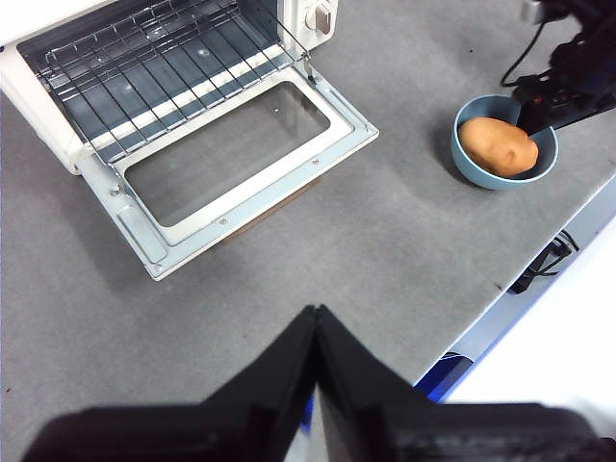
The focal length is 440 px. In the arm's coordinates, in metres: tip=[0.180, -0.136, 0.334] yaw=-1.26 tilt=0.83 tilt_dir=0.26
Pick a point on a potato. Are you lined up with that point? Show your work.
Potato: pixel (499, 146)
Spot straight below the gripper: (300, 418)
Offset right in the picture ≈ 0.218 m
Offset up in the picture ≈ 0.273 m
Picture right, in the arm's axes = (cos(yaw), sin(yaw)) = (cos(-1.26), sin(-1.26)) = (0.306, -0.952)
Picture up, in the arm's axes = (-sin(yaw), cos(yaw)) = (0.952, 0.306)
Move = offset right × picture right + offset up × picture up = 0.218 × (0.306, -0.952) + 0.273 × (0.952, 0.306) = (0.327, -0.124) m
Goal = tip + move = (0.180, -0.136) + (0.327, -0.124) = (0.507, -0.260) m
Distance to move = √(0.327² + (-0.124)²) = 0.350 m
Lined up (within 0.02 m)? 0.350 ≥ 0.02, so no
